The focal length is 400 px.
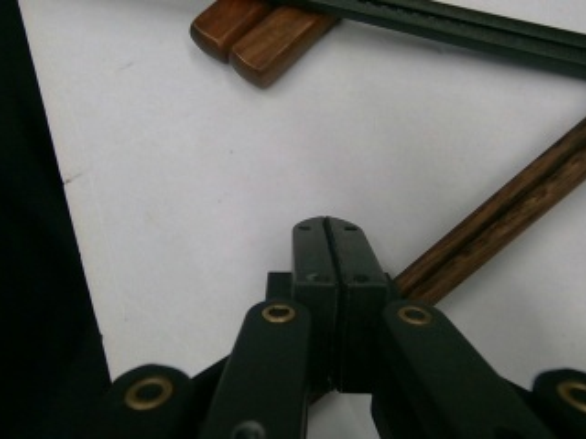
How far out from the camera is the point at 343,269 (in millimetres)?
75

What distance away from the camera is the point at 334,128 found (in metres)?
0.125

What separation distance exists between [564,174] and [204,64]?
0.115 metres

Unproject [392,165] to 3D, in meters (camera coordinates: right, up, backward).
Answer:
(0.030, 0.016, -0.120)

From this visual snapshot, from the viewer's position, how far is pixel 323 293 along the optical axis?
0.073m

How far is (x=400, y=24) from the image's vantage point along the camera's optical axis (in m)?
0.124

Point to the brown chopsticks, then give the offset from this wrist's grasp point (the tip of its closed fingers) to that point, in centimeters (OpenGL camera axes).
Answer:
[535,196], offset (6.0, 1.3, 0.3)

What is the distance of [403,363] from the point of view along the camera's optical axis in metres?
0.059

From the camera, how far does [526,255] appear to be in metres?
0.110

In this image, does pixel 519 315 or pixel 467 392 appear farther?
pixel 519 315

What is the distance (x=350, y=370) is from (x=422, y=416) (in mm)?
23

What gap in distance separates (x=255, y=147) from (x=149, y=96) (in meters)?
0.042

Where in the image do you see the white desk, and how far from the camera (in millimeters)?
(198, 183), 121 millimeters

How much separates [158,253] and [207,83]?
0.059m

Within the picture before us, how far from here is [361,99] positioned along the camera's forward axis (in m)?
0.127

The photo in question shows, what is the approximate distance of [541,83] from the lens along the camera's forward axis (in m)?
0.126

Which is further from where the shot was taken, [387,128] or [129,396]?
[387,128]

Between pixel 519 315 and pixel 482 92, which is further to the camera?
pixel 482 92

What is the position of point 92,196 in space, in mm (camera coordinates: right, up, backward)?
(-62, 7, -121)
